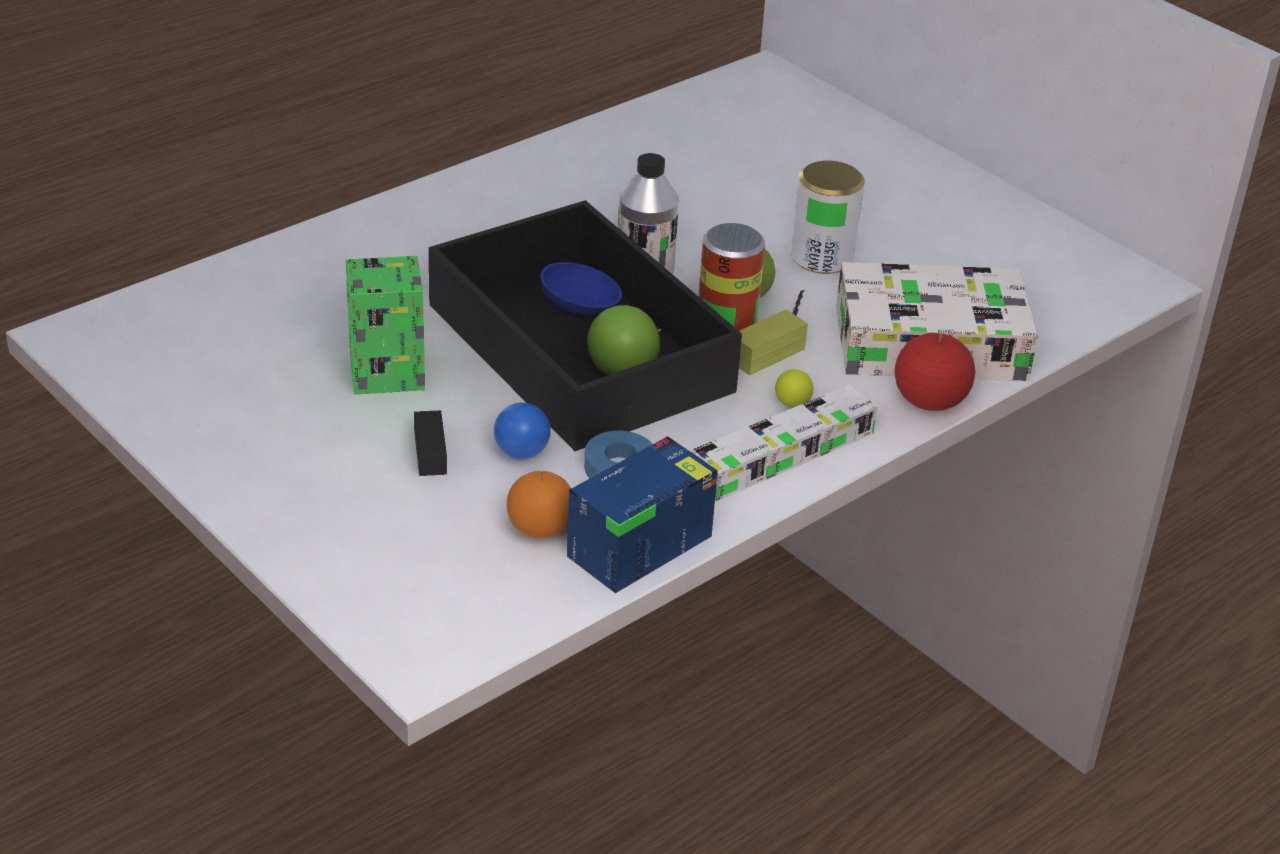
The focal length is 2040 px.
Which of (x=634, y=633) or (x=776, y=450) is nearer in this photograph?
(x=776, y=450)

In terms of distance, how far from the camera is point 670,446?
6.317ft

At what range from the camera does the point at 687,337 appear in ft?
7.135

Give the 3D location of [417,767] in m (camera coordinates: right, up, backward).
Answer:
(-0.302, -0.461, -2.768)

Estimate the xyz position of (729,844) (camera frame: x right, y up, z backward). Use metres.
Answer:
(0.118, -0.549, -2.687)

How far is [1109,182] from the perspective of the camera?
238.6 cm

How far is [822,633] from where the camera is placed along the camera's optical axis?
301.7 cm

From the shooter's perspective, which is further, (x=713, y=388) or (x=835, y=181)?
(x=835, y=181)

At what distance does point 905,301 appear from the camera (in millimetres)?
2182

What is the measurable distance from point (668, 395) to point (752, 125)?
0.632 metres

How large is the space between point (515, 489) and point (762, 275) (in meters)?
0.466

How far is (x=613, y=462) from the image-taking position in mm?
2005

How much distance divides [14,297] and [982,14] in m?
1.928

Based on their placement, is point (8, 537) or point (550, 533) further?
point (8, 537)

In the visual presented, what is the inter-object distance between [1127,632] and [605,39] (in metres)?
2.265

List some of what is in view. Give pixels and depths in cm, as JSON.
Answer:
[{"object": "box", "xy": [788, 439], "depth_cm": 201.9}]

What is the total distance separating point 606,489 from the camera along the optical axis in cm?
187.0

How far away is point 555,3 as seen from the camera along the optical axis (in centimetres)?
463.1
